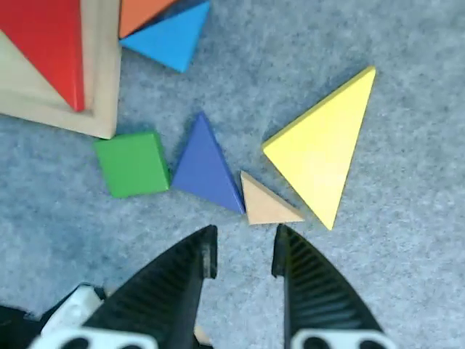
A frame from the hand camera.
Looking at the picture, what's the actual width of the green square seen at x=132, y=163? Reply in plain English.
My estimate is 3.7 cm.
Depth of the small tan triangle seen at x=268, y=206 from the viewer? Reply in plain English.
The small tan triangle seen at x=268, y=206 sits about 19.3 cm away.
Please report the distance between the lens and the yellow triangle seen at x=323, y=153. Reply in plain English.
About 17.8 cm from the camera.
